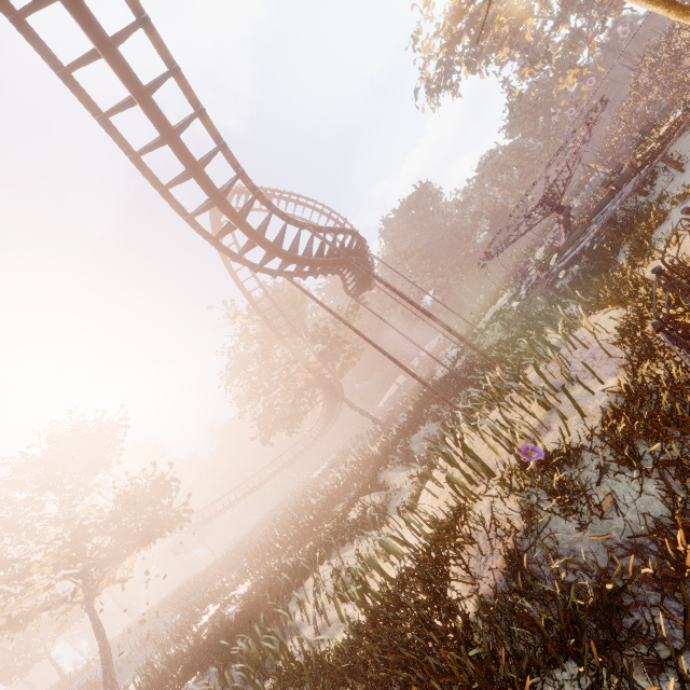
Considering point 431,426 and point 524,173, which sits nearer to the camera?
point 431,426

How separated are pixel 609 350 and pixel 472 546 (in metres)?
6.04

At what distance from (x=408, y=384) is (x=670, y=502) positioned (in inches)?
2306

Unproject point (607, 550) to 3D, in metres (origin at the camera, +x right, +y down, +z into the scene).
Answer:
(2.95, 2.31, 3.88)

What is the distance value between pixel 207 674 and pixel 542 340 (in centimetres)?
1724

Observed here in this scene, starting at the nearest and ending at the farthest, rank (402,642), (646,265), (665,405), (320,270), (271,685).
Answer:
(665,405) → (402,642) → (271,685) → (646,265) → (320,270)

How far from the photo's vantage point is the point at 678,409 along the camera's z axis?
4840 mm

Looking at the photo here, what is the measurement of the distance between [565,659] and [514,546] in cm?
141

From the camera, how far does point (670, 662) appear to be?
2.96m

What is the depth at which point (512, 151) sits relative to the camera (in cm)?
6844

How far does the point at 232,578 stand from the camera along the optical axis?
85.5 feet

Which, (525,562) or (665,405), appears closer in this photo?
(525,562)

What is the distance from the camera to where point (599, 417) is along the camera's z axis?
618 cm

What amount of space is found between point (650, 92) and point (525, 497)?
5354cm

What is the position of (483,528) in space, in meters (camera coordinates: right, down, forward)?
(2.18, 2.89, 5.42)

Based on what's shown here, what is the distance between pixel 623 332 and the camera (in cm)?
752

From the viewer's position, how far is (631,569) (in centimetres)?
356

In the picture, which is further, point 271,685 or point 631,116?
point 631,116

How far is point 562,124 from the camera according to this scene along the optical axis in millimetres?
59031

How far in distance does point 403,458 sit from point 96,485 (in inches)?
733

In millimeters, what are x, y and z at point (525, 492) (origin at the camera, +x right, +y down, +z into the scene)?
(2816, 2294, 5379)

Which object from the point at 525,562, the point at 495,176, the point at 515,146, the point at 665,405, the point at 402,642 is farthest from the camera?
the point at 495,176

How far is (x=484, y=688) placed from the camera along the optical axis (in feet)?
12.0
